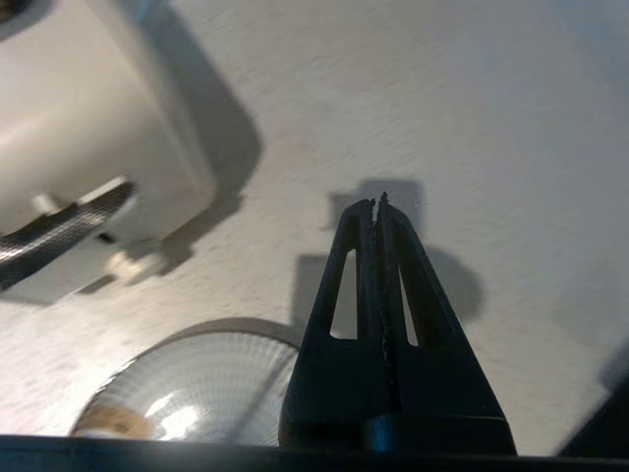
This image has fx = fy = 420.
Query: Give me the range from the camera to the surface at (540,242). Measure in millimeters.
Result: Roughly 372 mm
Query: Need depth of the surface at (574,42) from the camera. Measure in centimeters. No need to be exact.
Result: Roughly 40 cm
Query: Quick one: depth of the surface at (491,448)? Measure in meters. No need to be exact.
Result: Roughly 0.07 m
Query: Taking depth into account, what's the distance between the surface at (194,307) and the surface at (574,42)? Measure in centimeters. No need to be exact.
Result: Roughly 44 cm
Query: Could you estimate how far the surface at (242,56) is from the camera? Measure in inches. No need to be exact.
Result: Roughly 14 in
